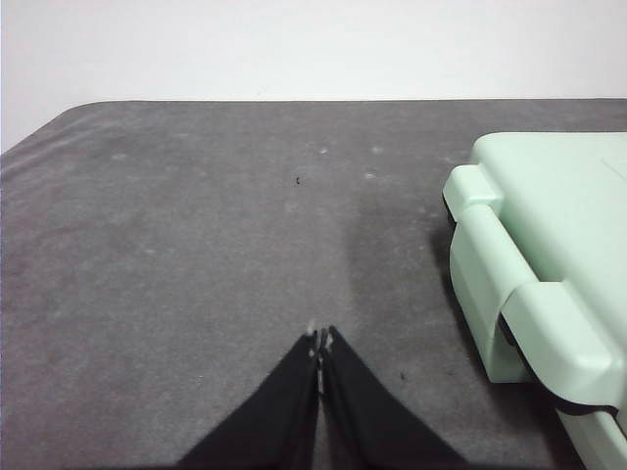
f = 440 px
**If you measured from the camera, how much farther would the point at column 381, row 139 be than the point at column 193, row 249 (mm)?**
Around 193mm

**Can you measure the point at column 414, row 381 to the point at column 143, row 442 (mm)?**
Around 146mm

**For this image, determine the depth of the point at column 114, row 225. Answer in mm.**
Around 388mm

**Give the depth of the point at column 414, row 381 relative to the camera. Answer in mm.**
Around 252mm

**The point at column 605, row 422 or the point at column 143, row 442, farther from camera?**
The point at column 143, row 442

